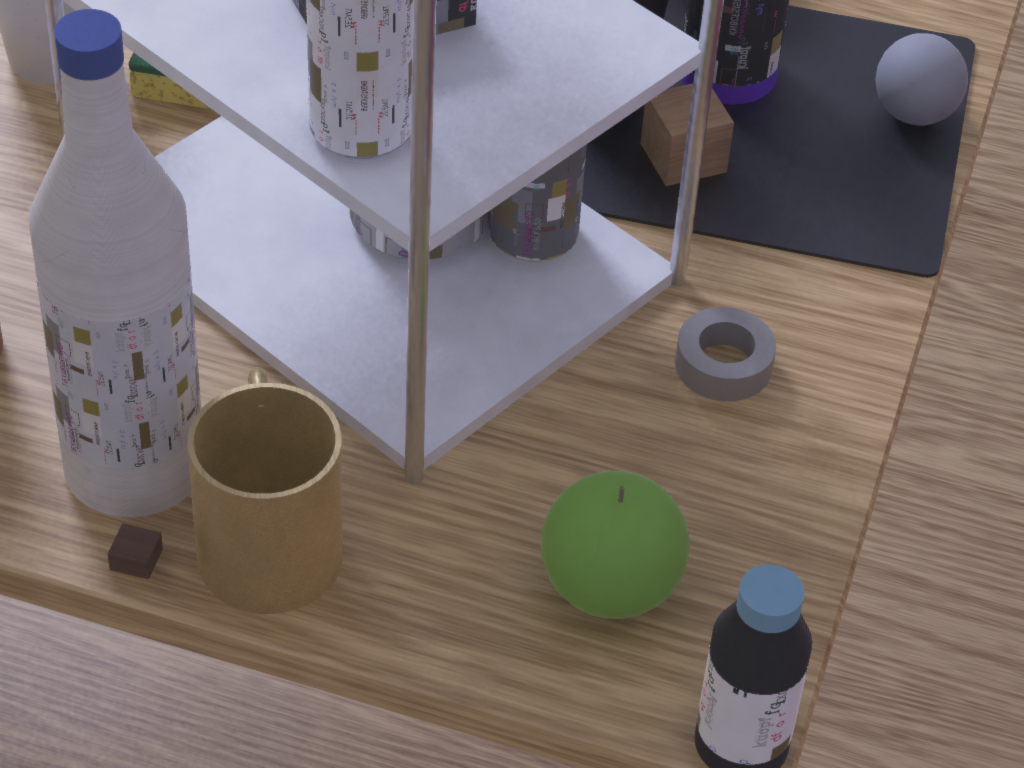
For the ball at (921, 79) versus the bottle at (755, 673), closer to the camera is the bottle.
From the viewpoint of this photo, the point at (347, 533) is 1.30 metres away.
Of the two, the point at (98, 632) and the point at (110, 443), the one nearest the camera is the point at (110, 443).
The point at (157, 505) sits 1.30 metres from the camera.
